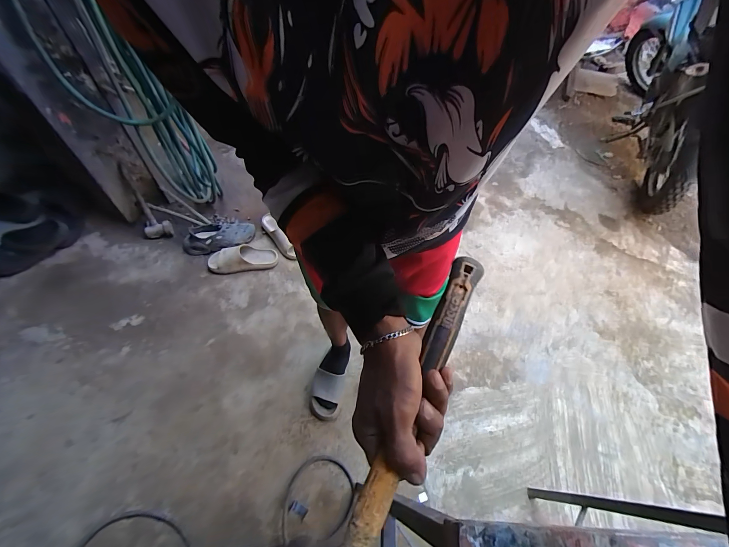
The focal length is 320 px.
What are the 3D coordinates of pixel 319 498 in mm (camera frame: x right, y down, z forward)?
(-132, 664, 933)

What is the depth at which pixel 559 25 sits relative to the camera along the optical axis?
0.147 m

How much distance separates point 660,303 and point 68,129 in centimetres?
254.9

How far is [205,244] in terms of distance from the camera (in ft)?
4.663

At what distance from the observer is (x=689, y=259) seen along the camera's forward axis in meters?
1.557

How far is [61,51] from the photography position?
3.439ft

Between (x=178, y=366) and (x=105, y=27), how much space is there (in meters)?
1.151

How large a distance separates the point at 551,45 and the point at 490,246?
151.2 cm

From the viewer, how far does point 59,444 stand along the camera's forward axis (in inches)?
35.17

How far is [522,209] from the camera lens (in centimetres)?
175.1

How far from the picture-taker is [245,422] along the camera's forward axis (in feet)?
3.417

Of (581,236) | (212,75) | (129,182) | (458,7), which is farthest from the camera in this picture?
(581,236)

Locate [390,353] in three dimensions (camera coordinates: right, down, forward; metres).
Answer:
(0.022, 0.067, 0.267)

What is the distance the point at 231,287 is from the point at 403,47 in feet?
4.323

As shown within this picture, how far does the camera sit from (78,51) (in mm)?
1077

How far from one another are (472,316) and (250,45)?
52.00 inches

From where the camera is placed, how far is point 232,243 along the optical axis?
4.838 feet

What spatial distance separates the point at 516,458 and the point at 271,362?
3.002 feet

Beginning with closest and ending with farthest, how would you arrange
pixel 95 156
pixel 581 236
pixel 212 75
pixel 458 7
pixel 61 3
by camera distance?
1. pixel 458 7
2. pixel 212 75
3. pixel 61 3
4. pixel 95 156
5. pixel 581 236

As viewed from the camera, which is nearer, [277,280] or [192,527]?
[192,527]

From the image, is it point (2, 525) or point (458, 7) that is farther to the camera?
point (2, 525)

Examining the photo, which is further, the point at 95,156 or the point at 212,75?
the point at 95,156

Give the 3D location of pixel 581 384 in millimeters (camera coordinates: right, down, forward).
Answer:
(833, 425, 1210)
